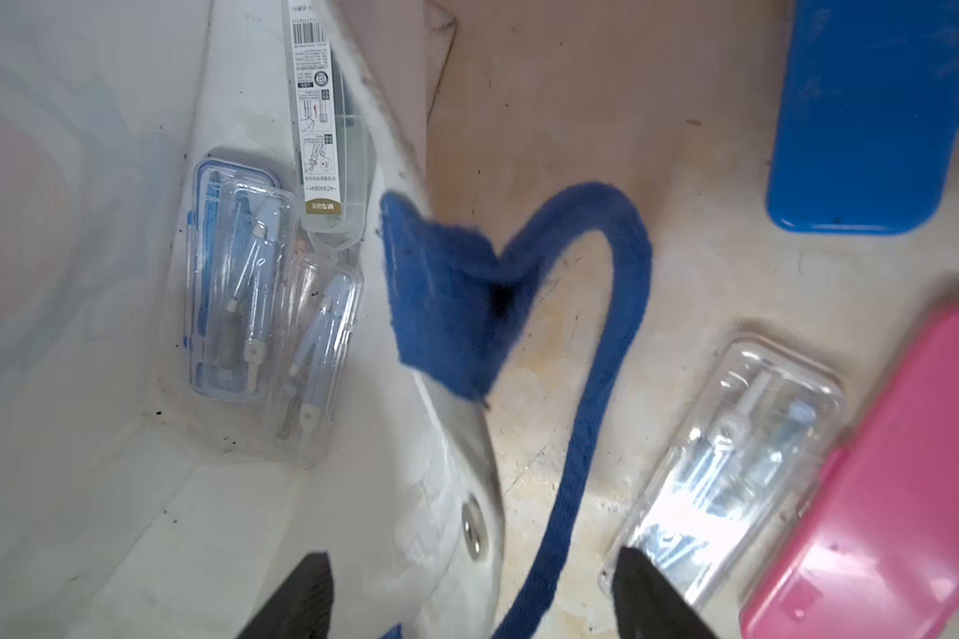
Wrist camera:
Q1. I'm trying to aim at the blue case at column 876, row 76 — tell me the sideways and up/down shift.
A1. Right 14.6 cm, then up 9.3 cm

Q2. Left or right of the claw is the blue handle at column 600, row 381?
A2. Right

Q3. How far ahead of your fingertips is the blue handle at column 600, row 381, counting only the way the gripper faces?
A3. 13.4 cm

Q4. tcp to the blue case at column 876, row 76 along the approach axis, how far
A4. 11.7 cm

